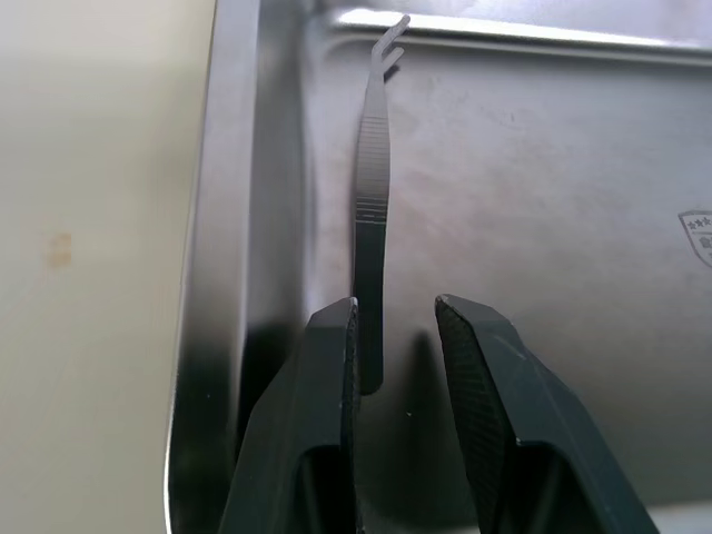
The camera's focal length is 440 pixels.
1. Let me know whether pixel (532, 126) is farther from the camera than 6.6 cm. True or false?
true
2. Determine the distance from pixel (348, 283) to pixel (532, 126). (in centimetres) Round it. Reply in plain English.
The real-world distance between pixel (348, 283) and pixel (532, 126) is approximately 8 cm.
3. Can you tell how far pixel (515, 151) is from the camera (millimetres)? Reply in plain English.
Looking through the camera, pixel (515, 151) is about 138 mm away.
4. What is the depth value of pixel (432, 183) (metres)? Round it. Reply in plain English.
The estimated depth of pixel (432, 183) from the camera is 0.13 m.
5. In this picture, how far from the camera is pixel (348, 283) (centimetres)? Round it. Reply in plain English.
Seen from the camera, pixel (348, 283) lies at a depth of 11 cm.
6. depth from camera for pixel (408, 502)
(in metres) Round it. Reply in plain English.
The camera sees pixel (408, 502) at a depth of 0.09 m.
